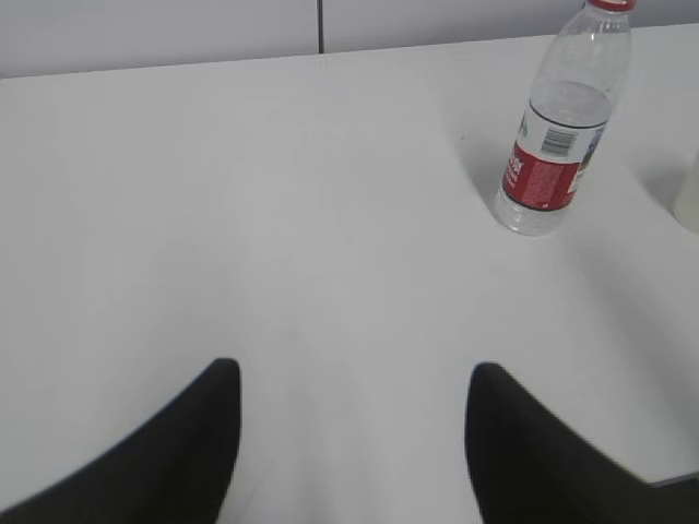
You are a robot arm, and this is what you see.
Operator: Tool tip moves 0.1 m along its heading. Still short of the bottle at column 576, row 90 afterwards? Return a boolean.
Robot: True
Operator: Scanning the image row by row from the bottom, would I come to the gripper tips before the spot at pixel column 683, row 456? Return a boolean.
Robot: False.
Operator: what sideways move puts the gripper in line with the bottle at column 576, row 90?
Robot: I'd say 0.135 m right.
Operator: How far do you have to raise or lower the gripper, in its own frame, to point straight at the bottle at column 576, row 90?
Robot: About 0.046 m up.
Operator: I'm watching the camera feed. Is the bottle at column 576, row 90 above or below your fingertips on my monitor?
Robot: In the 2D image, the bottle at column 576, row 90 is above the fingertips.
